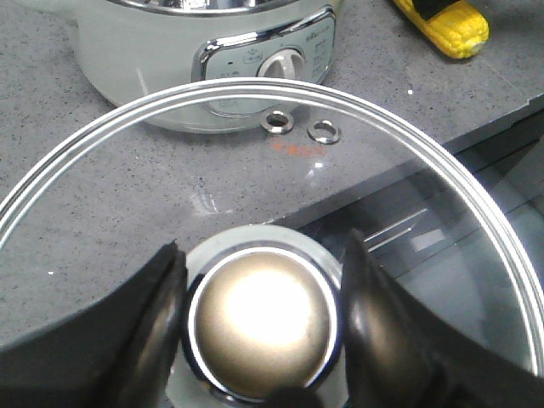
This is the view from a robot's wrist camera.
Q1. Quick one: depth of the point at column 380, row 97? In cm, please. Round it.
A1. about 42 centimetres

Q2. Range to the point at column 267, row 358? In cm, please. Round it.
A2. about 11 centimetres

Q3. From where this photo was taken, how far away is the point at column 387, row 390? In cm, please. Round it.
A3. about 8 centimetres

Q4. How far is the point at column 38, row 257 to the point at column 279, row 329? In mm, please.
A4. about 266 millimetres

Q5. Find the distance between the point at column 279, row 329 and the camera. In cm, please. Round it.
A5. about 11 centimetres

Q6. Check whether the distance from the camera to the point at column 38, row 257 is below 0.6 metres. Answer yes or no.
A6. yes

